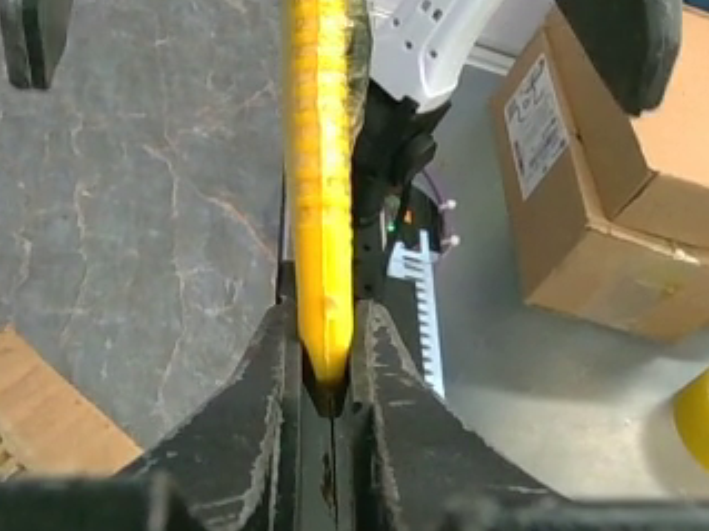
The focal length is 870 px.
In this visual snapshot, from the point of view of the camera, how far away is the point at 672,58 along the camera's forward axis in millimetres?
121

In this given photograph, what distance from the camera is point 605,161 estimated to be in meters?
0.693

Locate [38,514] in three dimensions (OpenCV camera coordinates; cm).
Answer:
(-1.2, 1.0, 3.4)

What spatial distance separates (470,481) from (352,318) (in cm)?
5.1

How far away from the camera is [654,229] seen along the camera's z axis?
685mm

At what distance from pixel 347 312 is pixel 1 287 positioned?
500mm

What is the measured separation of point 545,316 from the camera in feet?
2.462

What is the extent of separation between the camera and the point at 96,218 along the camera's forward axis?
0.632 meters

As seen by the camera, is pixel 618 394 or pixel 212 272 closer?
pixel 212 272

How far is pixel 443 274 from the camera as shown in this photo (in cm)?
73.4

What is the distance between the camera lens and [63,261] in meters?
0.601

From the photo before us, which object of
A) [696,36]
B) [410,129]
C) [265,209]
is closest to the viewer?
[410,129]

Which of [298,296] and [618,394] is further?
[618,394]

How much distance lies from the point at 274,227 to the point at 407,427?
0.609 metres

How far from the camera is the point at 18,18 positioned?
11.0 cm

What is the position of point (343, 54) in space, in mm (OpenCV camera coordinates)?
(-2, -31, 127)

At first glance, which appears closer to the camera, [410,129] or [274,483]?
[274,483]

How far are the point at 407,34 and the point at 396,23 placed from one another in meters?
0.016

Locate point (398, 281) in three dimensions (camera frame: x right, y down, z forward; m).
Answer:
(0.035, 0.012, 0.709)

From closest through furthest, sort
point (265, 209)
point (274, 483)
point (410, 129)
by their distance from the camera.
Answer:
point (274, 483) → point (410, 129) → point (265, 209)

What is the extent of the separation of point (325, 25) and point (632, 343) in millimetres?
701

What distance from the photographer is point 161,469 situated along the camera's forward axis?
8.2 cm

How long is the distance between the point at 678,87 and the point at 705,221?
12.4cm
